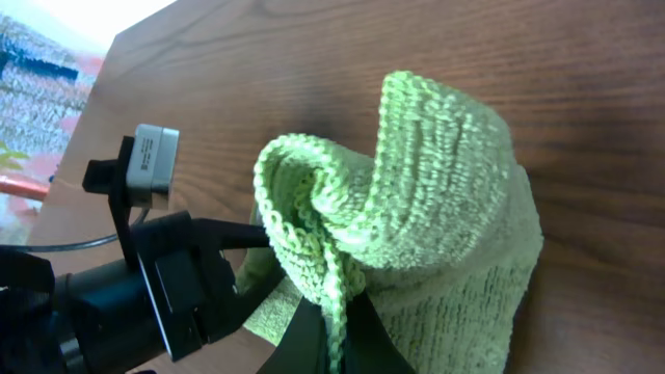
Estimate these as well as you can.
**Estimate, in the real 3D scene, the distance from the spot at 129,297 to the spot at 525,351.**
186 mm

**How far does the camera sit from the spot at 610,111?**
164 mm

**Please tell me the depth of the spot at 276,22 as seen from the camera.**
367 mm

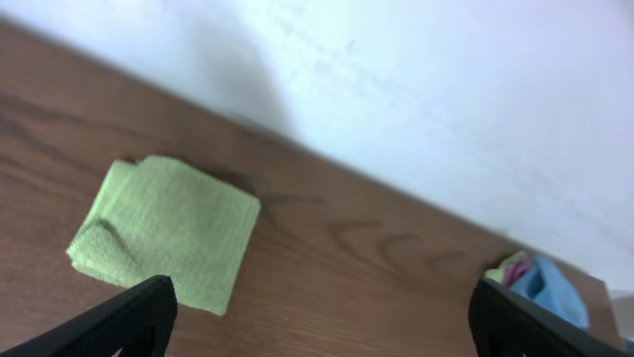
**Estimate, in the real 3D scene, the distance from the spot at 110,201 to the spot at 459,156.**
471 mm

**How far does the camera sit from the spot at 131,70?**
398 mm

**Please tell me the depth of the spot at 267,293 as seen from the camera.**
386 mm

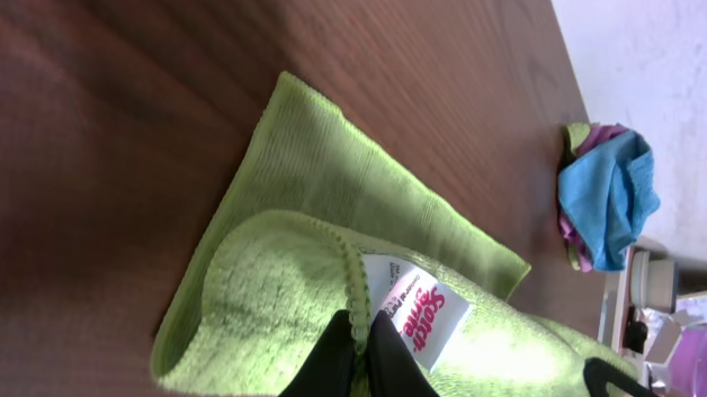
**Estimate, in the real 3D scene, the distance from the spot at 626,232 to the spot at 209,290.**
507 mm

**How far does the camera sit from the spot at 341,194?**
191 mm

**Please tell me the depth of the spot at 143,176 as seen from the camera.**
122 mm

